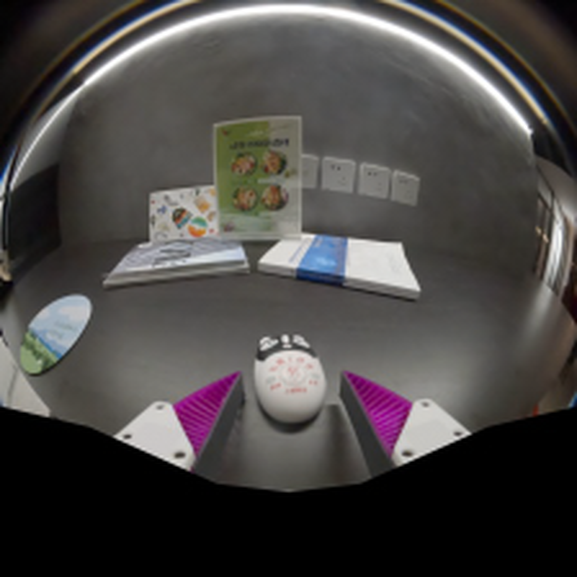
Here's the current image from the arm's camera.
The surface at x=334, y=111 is 38.1 centimeters above the table.
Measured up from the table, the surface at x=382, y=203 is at 12.8 centimeters.
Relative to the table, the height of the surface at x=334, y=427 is 0.0 centimeters.
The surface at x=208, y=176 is 17.9 centimeters above the table.
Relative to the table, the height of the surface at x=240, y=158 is 22.0 centimeters.
